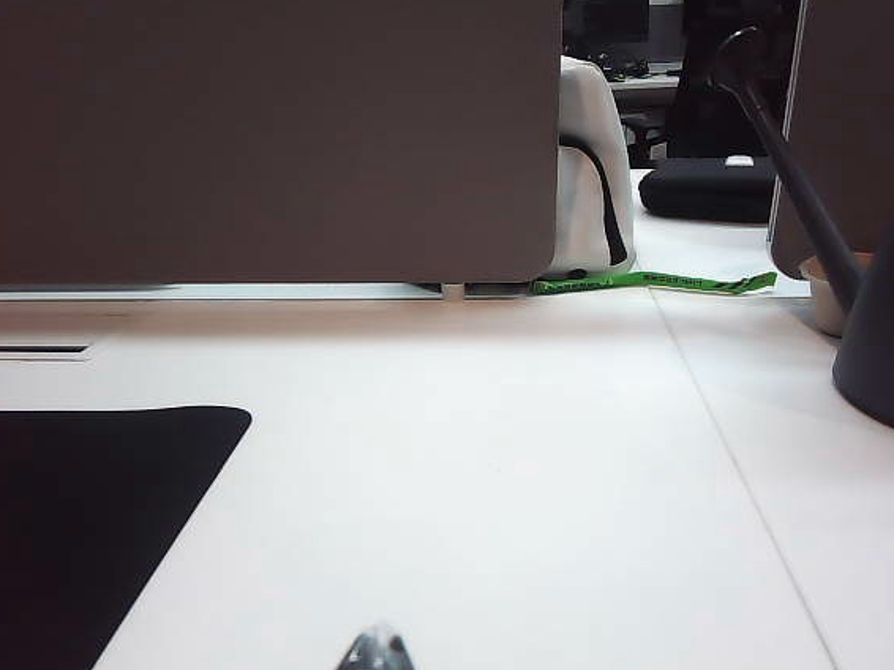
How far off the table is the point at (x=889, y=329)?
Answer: 5.9 cm
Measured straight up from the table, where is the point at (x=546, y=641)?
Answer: 0.0 cm
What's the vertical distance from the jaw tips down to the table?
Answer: 17.6 cm
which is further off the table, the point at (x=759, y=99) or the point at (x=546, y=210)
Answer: the point at (x=759, y=99)
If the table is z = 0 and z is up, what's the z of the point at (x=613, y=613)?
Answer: 0.0 cm
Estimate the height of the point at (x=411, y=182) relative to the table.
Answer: 12.1 cm
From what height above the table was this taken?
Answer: 24.9 cm
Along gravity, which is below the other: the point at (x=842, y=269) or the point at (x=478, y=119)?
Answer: the point at (x=842, y=269)
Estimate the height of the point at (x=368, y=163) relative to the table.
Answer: 14.0 cm
